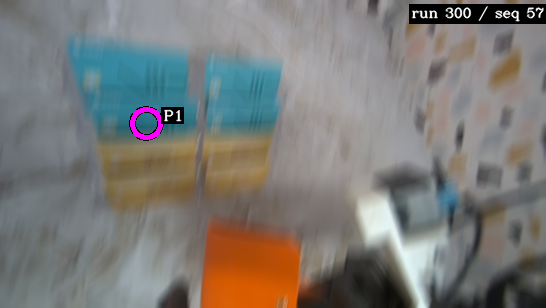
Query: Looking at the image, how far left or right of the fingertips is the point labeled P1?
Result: Left by 10.4 cm
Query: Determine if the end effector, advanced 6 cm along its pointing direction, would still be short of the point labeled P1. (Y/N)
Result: Y
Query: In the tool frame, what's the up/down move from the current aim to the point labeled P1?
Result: Up by 3.9 cm
